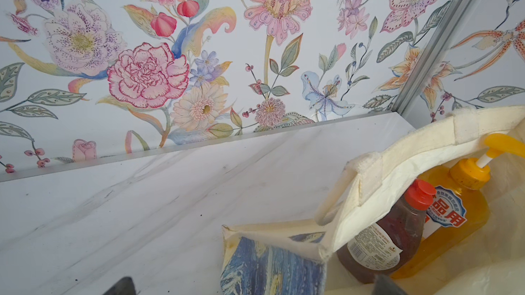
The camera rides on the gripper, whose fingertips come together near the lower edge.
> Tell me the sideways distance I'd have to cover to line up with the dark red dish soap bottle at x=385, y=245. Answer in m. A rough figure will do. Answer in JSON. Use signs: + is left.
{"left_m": -0.18}
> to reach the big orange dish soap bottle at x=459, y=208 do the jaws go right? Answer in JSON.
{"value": true}
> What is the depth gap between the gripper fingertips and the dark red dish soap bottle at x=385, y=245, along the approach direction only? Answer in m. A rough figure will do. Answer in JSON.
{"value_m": 0.18}
